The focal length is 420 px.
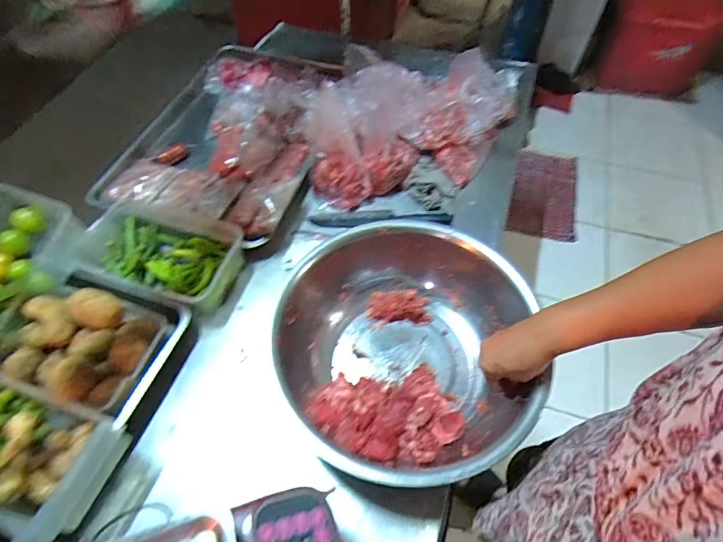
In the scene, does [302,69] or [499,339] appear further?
[302,69]

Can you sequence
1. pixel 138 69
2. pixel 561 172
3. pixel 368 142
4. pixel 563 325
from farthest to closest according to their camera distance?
pixel 561 172 > pixel 138 69 > pixel 368 142 > pixel 563 325

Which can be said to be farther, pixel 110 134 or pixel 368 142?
pixel 110 134

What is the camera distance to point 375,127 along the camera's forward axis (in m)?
0.843

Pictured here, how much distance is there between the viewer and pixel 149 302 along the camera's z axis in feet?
2.266

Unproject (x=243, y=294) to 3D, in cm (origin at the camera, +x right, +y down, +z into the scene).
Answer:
(-20.8, 4.1, 73.9)

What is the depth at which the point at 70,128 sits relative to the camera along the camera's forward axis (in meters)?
1.092

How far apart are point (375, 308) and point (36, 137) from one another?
39.86 inches

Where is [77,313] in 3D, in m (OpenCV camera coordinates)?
(-0.419, 0.063, 0.619)

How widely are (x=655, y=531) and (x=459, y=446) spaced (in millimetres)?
349

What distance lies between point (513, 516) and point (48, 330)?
666 millimetres

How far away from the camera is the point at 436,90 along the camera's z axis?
92.6 cm

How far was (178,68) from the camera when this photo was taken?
3.379ft

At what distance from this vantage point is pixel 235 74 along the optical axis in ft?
3.387

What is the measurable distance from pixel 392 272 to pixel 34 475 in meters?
0.535

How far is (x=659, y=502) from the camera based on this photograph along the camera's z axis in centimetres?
23.1

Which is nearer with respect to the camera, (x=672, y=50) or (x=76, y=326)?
(x=76, y=326)

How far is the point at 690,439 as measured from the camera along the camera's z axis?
0.750 feet

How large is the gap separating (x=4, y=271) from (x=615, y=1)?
2393 millimetres

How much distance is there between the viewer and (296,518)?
419 millimetres

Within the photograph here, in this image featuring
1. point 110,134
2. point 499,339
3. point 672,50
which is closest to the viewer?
point 499,339

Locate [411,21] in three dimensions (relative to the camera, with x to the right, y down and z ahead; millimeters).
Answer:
(259, -1285, 2159)

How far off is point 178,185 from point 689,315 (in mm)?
829
